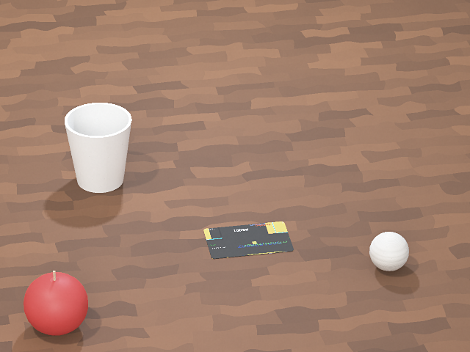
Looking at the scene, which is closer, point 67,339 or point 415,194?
point 67,339

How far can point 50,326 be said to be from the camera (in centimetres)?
168.7

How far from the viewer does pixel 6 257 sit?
1.821m

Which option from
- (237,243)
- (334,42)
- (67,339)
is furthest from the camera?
(334,42)

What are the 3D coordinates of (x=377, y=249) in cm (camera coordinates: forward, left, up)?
(178.7, -14.3, -7.4)

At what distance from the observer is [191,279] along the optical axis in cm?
179.3

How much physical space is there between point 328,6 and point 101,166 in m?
0.511

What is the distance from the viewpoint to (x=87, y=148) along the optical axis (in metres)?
1.883

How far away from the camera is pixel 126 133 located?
1.892 meters

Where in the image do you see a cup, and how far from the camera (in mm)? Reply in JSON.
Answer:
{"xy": [98, 144], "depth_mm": 1878}

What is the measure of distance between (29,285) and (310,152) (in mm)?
423

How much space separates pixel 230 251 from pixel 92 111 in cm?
23.2

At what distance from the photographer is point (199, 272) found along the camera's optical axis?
1.803 m

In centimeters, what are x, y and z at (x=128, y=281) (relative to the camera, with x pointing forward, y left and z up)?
(179.0, 10.7, -10.6)

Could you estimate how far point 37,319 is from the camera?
5.536 feet

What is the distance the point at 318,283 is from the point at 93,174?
283mm

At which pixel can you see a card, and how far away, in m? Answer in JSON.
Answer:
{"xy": [248, 240], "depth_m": 1.850}

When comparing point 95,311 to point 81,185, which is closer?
point 95,311

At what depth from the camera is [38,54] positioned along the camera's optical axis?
2.174 meters
